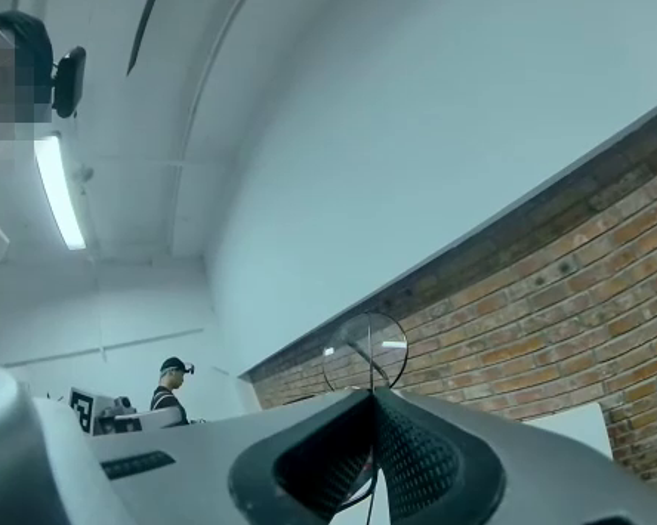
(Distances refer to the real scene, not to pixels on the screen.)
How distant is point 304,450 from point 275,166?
153.1 cm

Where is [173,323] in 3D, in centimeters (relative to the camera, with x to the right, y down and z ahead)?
(-200.2, 72.6, 260.2)

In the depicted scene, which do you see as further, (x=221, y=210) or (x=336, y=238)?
(x=221, y=210)

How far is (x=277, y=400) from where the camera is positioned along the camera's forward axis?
1.99m

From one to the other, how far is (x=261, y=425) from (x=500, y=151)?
0.72 metres

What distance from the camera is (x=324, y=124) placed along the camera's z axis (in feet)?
3.33

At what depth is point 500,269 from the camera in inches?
22.98

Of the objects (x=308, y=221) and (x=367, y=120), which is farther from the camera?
(x=308, y=221)

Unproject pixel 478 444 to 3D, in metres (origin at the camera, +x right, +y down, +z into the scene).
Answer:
(0.047, 0.059, 0.048)

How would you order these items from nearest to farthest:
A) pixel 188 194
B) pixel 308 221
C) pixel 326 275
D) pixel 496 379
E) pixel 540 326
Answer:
1. pixel 540 326
2. pixel 496 379
3. pixel 326 275
4. pixel 308 221
5. pixel 188 194

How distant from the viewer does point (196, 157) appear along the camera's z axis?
1.86m

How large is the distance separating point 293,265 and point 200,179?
1.60m

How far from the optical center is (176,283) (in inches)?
112.50

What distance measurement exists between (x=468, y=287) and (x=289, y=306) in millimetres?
990

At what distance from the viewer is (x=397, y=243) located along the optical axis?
2.415ft

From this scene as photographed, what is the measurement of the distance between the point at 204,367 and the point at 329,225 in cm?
259.5

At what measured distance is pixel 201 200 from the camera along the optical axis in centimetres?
233.1

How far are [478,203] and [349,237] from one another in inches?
20.08

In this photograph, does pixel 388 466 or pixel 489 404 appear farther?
pixel 489 404

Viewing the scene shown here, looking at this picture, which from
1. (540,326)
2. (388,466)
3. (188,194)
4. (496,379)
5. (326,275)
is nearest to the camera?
(388,466)

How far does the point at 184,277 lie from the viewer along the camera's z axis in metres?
2.94

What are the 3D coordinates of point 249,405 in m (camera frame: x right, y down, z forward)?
(-1.033, 1.723, 2.421)

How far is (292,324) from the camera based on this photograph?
1.32 m
